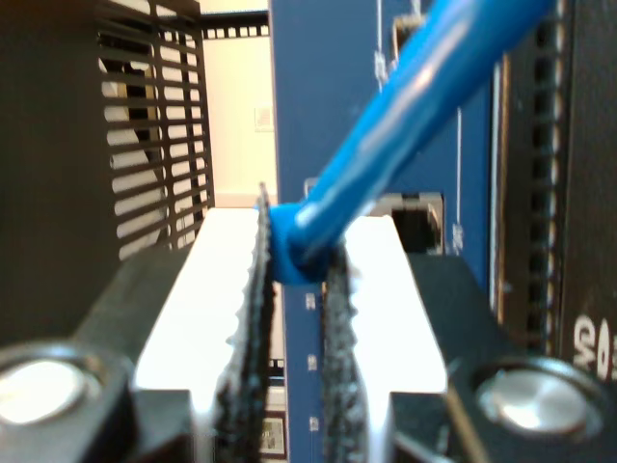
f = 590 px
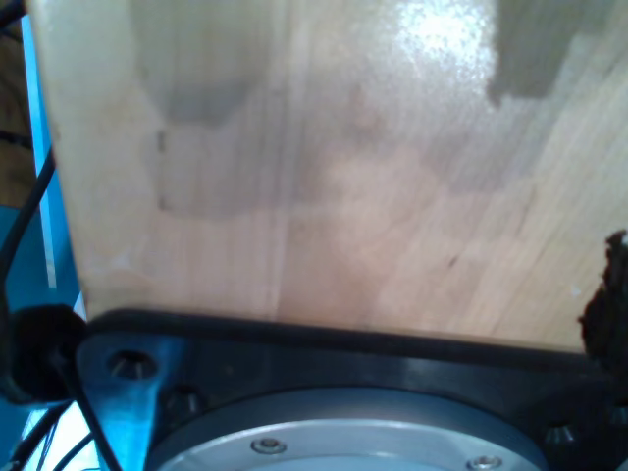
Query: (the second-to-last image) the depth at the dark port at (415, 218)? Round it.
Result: 12 centimetres
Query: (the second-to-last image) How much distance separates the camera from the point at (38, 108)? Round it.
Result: 29 centimetres
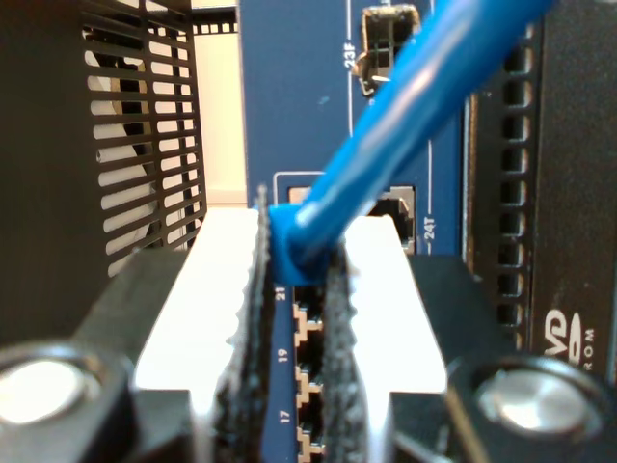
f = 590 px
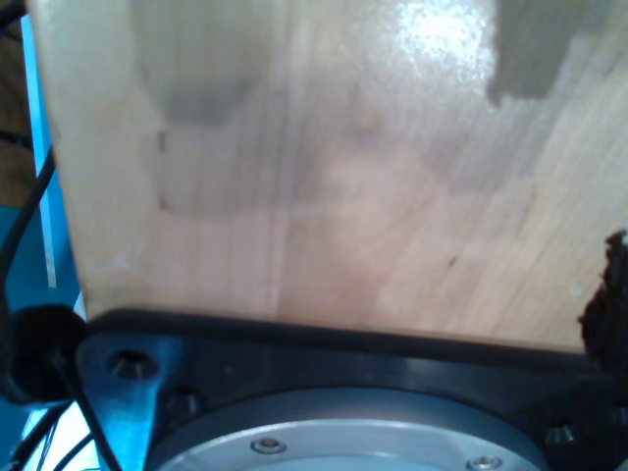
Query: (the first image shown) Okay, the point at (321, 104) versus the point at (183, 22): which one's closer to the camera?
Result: The point at (321, 104)
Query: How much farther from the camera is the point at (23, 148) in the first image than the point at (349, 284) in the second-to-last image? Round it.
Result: 19 centimetres
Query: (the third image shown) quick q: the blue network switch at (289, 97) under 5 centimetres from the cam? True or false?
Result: False
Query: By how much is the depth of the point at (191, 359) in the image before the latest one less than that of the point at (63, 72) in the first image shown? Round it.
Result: 24 centimetres
